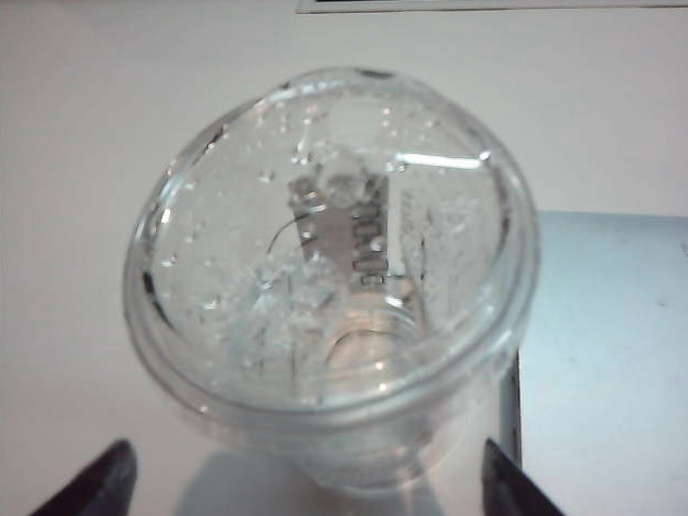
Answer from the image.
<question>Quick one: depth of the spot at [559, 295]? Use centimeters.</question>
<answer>roughly 20.1 centimetres</answer>
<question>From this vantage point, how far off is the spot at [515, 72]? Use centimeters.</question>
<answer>roughly 32.0 centimetres</answer>
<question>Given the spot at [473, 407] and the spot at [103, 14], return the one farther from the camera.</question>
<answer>the spot at [103, 14]</answer>
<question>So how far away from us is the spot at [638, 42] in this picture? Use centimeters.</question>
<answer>roughly 32.2 centimetres</answer>
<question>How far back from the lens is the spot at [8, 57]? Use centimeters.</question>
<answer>roughly 42.3 centimetres</answer>
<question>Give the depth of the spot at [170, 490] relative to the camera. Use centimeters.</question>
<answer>roughly 19.8 centimetres</answer>
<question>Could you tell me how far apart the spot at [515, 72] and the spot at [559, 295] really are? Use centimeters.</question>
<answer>roughly 18.2 centimetres</answer>
